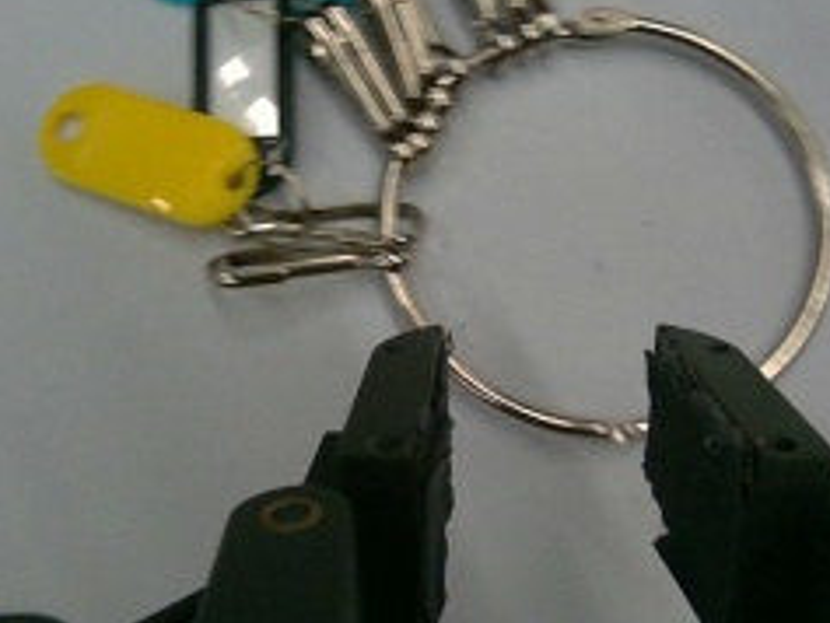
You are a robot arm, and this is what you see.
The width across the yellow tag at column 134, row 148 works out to 2 centimeters.
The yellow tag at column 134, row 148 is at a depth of 15 centimeters.
